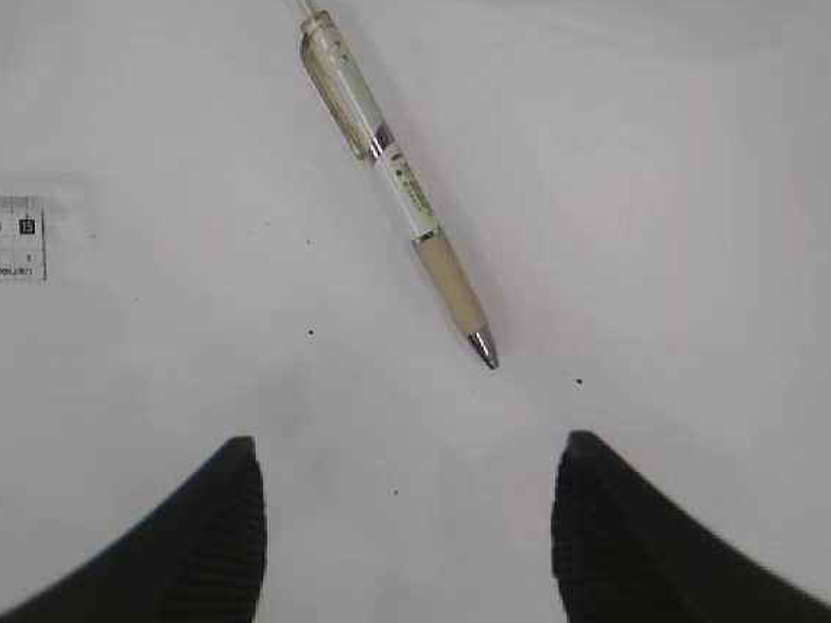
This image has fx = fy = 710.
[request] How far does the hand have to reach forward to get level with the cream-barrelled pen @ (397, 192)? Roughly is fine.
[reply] 0.14 meters from the fingertips.
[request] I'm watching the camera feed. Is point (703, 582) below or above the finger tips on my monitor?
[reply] In the photo, point (703, 582) is below the finger tips.
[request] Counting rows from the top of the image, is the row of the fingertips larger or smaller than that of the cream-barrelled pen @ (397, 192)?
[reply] The row number is larger for the fingertips.
